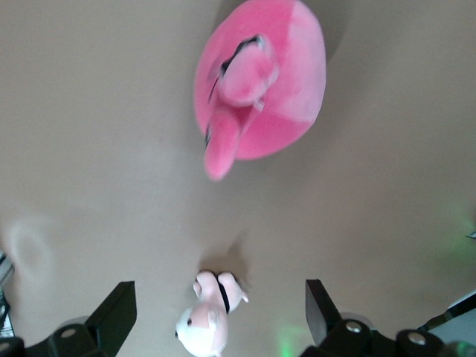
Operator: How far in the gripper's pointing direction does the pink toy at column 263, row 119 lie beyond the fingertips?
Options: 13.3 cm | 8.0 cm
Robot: 13.3 cm
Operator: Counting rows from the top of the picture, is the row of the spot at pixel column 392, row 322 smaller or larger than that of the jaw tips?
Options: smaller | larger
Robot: larger
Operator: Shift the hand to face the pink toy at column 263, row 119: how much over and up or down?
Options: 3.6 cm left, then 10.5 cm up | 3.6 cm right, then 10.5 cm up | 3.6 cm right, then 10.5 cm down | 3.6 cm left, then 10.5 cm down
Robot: 3.6 cm right, then 10.5 cm up
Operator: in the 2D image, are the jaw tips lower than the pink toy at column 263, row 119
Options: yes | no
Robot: yes
